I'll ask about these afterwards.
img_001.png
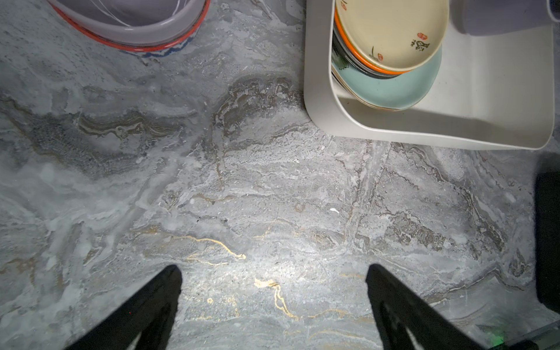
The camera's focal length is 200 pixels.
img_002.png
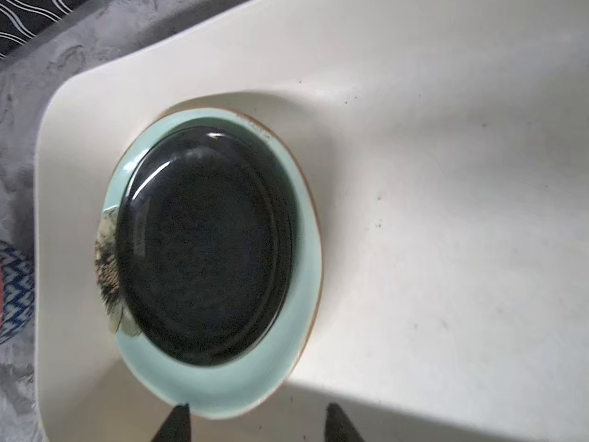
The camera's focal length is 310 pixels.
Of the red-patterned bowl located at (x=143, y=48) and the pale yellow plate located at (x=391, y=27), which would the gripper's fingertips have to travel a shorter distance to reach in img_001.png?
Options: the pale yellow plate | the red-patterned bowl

the red-patterned bowl

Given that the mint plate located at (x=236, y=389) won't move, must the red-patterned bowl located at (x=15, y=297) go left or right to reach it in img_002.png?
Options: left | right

right

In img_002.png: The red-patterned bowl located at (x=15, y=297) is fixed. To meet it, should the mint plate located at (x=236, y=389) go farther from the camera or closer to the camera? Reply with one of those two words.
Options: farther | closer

farther

